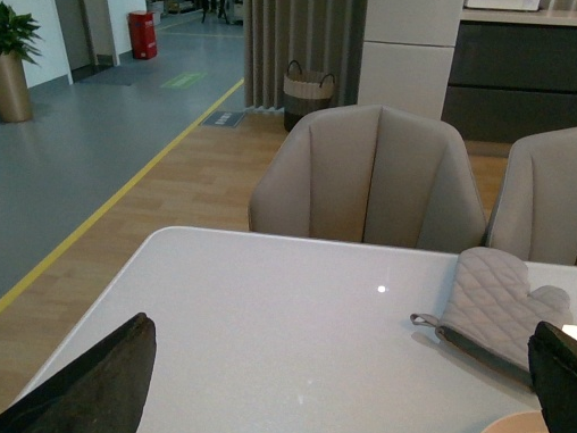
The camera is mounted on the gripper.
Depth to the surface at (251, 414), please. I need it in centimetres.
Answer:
approximately 48.1 cm
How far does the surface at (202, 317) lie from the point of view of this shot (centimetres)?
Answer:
approximately 62.3 cm
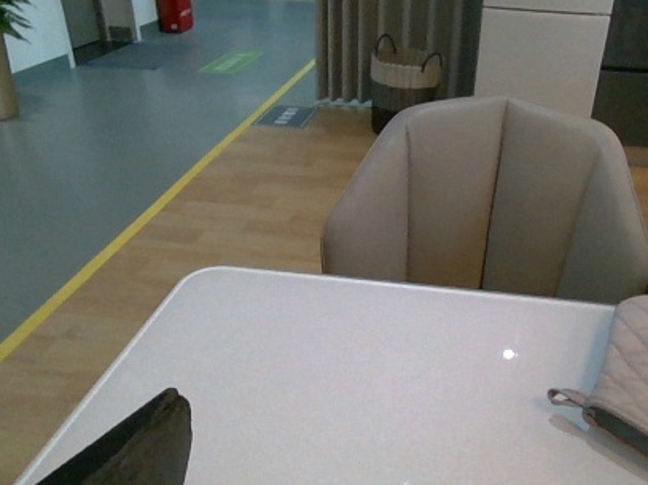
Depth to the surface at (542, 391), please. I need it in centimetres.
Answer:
approximately 60.8 cm
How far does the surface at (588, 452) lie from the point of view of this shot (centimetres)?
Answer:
approximately 53.2 cm
